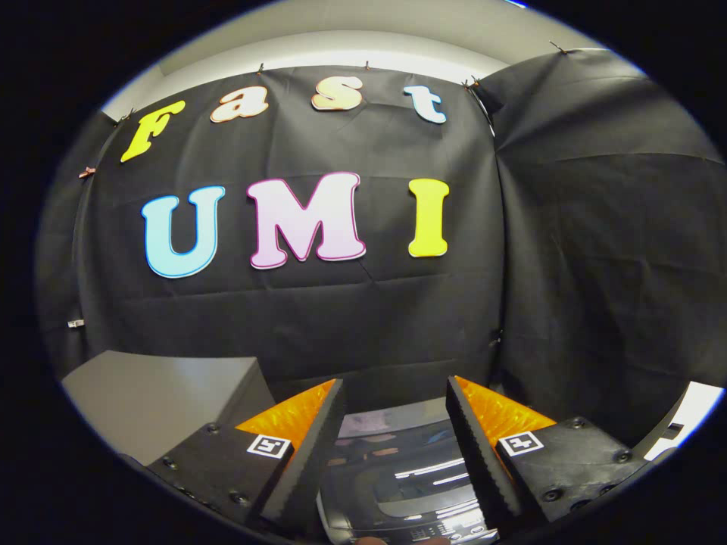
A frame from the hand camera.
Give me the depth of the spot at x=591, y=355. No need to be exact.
51 cm.
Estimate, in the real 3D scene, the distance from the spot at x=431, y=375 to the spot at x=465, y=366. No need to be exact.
16 cm.
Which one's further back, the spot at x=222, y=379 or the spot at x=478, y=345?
The spot at x=478, y=345.
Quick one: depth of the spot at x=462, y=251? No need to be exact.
85 cm.
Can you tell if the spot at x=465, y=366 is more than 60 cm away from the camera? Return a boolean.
True
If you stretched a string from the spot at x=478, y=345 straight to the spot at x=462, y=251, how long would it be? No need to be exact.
45 cm.
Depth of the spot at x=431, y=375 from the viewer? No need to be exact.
87 cm.
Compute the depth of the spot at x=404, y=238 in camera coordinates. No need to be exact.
81 cm.
